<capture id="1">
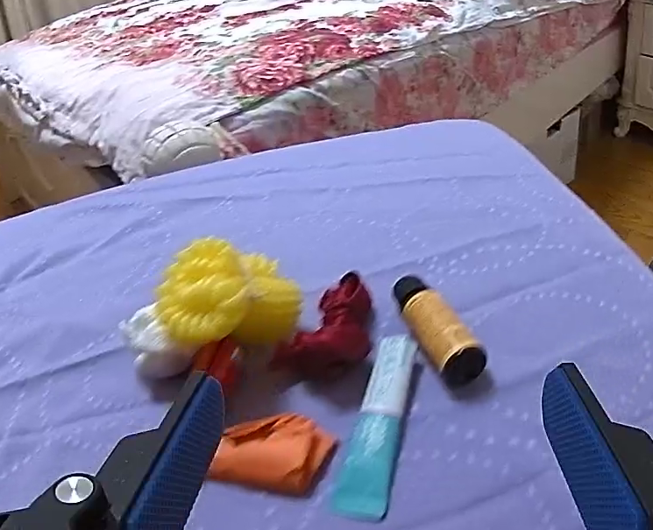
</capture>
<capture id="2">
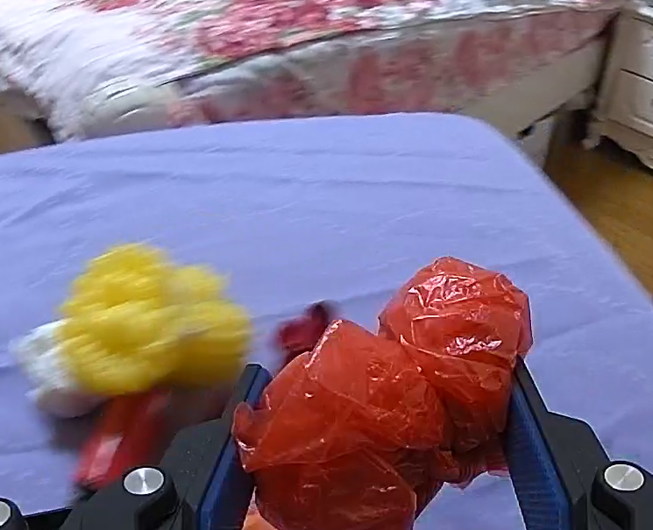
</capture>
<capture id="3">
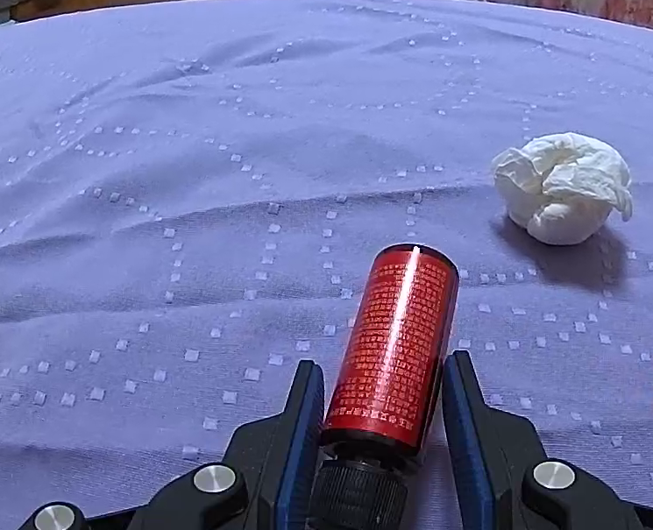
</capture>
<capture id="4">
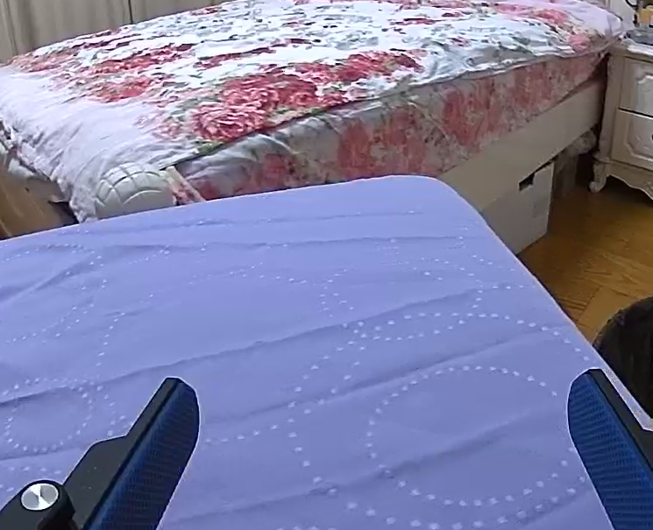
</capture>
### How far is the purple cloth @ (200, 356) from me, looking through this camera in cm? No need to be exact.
31

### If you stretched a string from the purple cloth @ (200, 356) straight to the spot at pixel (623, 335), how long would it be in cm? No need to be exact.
34

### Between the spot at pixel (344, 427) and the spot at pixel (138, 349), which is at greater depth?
spot at pixel (138, 349)

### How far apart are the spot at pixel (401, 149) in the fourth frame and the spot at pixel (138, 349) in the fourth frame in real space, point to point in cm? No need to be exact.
68

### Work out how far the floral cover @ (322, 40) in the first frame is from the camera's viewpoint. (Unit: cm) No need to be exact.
76

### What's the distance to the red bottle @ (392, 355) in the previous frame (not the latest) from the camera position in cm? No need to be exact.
11

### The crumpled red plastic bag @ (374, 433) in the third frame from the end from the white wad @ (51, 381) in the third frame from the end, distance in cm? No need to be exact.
15

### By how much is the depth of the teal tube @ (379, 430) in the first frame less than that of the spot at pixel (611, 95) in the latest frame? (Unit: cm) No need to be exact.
133

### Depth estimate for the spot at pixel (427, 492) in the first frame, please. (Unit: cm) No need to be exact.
21

